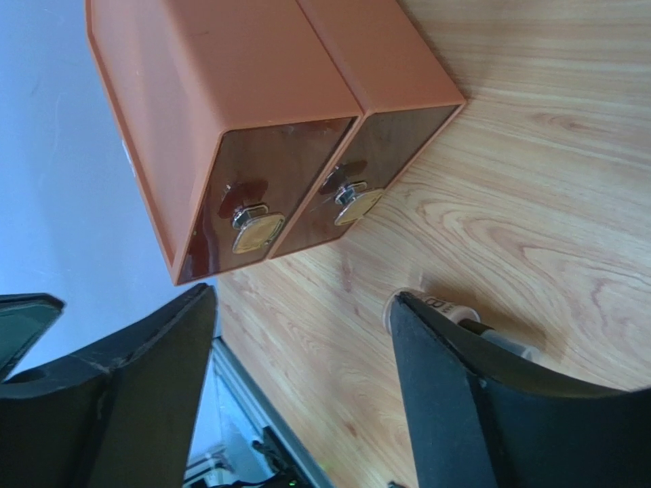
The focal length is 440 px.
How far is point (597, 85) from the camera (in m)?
0.186
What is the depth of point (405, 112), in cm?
21.8
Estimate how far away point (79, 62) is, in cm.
53.6
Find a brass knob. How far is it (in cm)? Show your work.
Pixel: (258, 224)
Edges: (239, 231), (284, 220)
Apparent size = √((284 - 239)² + (231 - 220)²) = 46 px
Physical size ≈ 2.9 cm
Depth = focal length · physical size / apparent size = 440 · 2.9 / 46 = 27.7 cm
